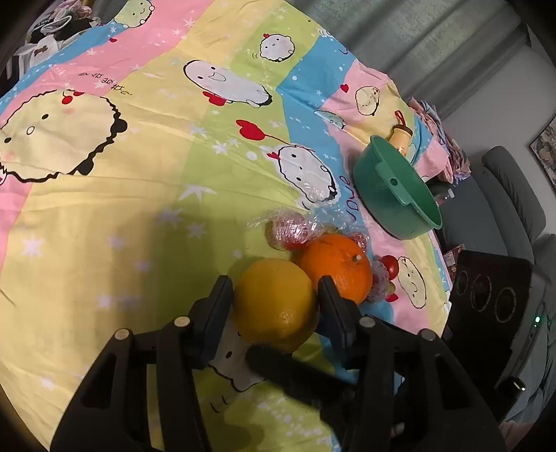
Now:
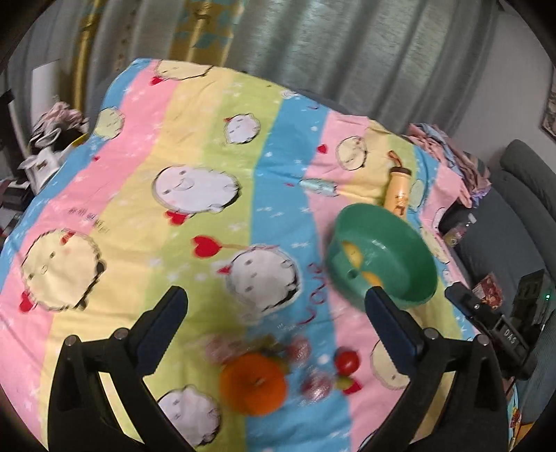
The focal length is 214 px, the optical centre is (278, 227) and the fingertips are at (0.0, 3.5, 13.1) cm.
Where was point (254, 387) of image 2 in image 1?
[352, 263]
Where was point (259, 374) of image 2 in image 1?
[353, 251]
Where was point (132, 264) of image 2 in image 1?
[165, 127]
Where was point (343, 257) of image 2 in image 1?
[385, 166]
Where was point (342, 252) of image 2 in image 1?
[383, 162]
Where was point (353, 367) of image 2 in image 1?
[395, 273]
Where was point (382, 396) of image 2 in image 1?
[409, 311]
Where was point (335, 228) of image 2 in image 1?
[360, 152]
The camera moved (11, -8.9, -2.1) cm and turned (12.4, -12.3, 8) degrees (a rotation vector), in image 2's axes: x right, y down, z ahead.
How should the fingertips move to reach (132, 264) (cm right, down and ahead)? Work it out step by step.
In image 1: (165, 127)
Lens distortion: too large to triangulate
Estimated depth ≈ 22.4 cm
Right of the camera ≈ -18.8 cm
Down from the camera ≈ 4.7 cm
Offset = (right, down, depth) − fingertips = (-18.8, 4.7, 22.4) − (0.0, 3.5, 13.1) = (-18.8, 1.2, 9.3) cm
Between the fingers? no
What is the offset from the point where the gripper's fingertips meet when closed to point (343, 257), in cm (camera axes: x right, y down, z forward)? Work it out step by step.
In image 1: (385, 166)
Lens distortion: too large to triangulate
Estimated depth ≈ 26.0 cm
Right of the camera ≈ 8.2 cm
Down from the camera ≈ 3.8 cm
Offset = (right, down, depth) − fingertips = (8.2, 3.8, 26.0) − (0.0, 3.5, 13.1) = (8.2, 0.3, 12.9) cm
Between the fingers? no
